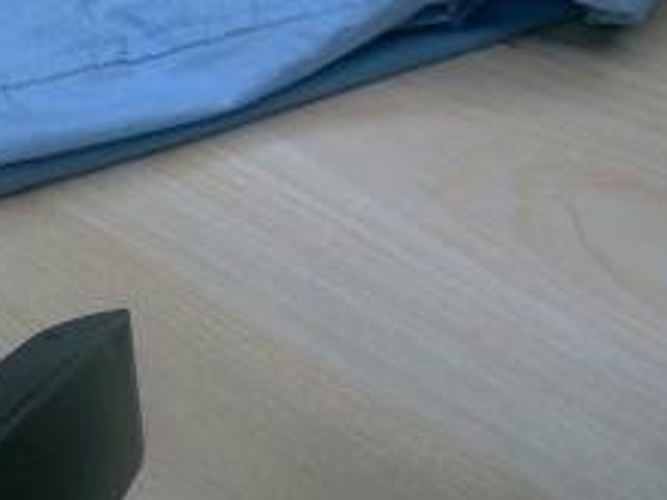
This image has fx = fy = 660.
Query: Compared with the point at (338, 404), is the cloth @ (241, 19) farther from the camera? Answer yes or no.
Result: yes
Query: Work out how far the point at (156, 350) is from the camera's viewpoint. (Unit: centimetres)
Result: 14.7 centimetres
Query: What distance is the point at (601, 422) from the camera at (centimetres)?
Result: 12.9 centimetres
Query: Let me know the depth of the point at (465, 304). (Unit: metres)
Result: 0.146 metres
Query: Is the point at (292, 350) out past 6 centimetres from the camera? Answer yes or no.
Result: yes
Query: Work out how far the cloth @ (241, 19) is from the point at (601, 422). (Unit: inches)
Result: 5.5 inches
